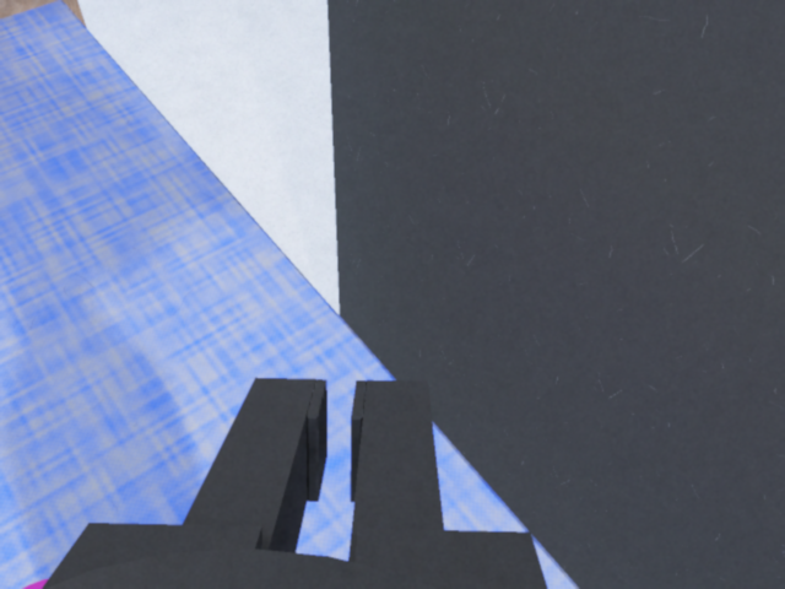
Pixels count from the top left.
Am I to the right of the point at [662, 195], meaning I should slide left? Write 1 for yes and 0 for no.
0
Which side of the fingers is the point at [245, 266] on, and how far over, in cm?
Around 6.7 cm to the left.
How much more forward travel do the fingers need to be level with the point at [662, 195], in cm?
33.8 cm more.
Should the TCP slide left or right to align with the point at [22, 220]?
I'm going with left.
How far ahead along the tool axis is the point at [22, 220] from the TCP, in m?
Roughly 0.250 m.
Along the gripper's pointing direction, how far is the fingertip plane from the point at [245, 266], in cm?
Still 23.0 cm.
